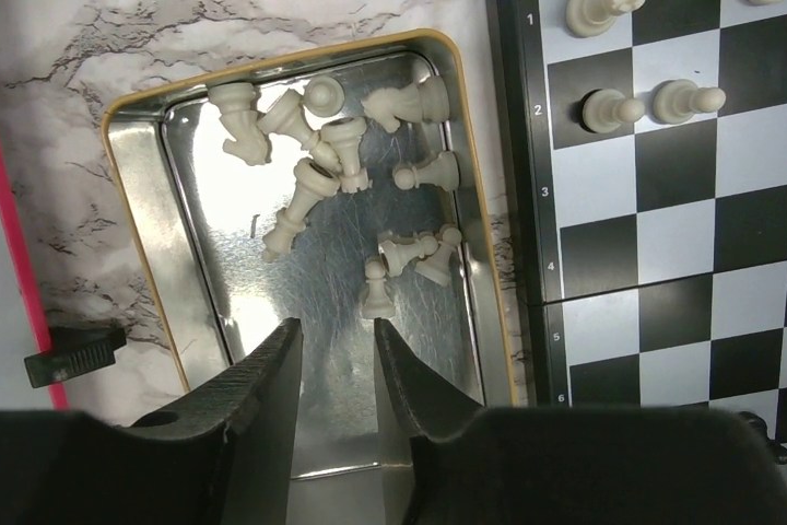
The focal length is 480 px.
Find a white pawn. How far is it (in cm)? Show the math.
Pixel: (434, 267)
Endpoints: (429, 279), (457, 230)
Apparent span = √((457 - 429)² + (279 - 230)²) = 56 px
True span ≈ 2.5 cm
Depth = focal length × true span / apparent span = 480 × 2.5 / 56 = 21.4 cm
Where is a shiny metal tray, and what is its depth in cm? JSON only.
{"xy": [206, 201], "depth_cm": 20.2}
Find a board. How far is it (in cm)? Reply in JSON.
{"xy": [666, 212], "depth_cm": 19.2}
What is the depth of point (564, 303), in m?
0.204
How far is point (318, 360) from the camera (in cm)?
22.6
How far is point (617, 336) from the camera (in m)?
0.209
